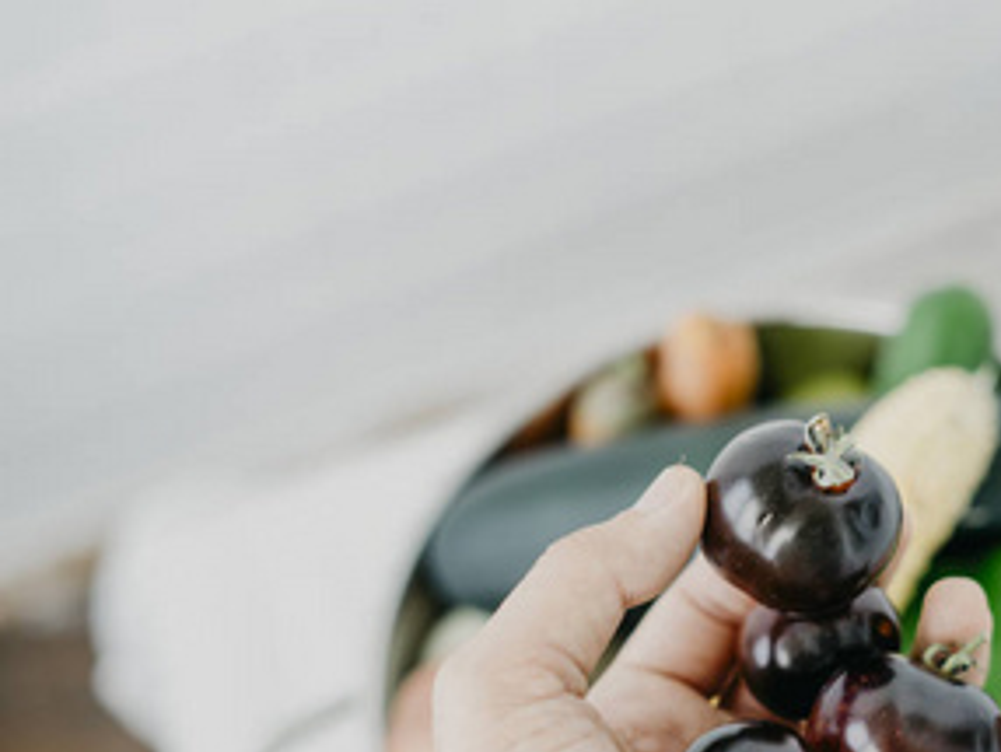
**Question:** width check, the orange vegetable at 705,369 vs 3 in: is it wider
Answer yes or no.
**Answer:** no

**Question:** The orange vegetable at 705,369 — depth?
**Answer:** 25.5 in

